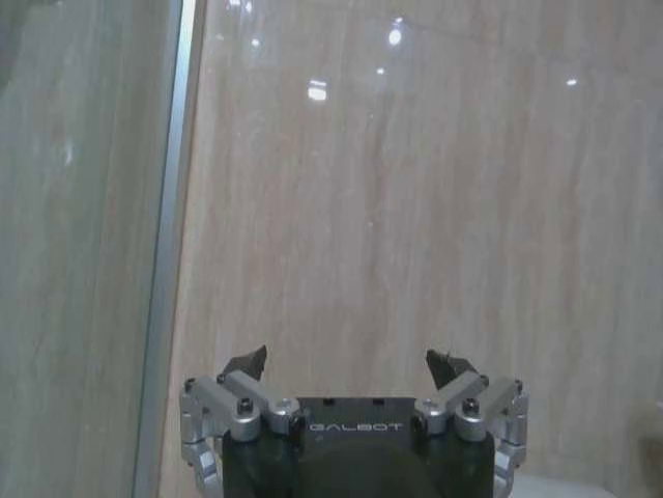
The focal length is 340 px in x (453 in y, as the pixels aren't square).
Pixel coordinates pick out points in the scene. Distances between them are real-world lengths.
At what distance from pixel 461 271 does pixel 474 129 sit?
0.21 m

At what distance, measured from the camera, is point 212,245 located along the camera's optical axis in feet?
1.85

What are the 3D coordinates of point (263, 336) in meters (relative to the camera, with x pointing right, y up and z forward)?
(-0.113, -0.099, 0.557)

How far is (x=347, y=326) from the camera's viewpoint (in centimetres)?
57.2

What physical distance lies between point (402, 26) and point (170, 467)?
2.301 feet

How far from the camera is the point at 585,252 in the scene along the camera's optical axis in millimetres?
617

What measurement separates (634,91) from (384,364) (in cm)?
63.5

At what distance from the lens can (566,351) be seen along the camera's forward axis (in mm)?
597

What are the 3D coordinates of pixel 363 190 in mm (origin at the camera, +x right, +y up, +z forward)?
(55, 89, 599)

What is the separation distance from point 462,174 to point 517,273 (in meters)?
0.17

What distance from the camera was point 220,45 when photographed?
598 mm

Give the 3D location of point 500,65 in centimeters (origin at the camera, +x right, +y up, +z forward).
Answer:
(32.7, 27.7, 64.1)

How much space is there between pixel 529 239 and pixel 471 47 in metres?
0.30

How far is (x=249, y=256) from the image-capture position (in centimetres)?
56.8

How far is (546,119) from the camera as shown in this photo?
63.8 cm

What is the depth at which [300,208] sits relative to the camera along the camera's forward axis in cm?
58.6

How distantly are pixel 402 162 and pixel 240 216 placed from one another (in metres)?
0.30

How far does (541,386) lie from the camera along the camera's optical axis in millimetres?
588
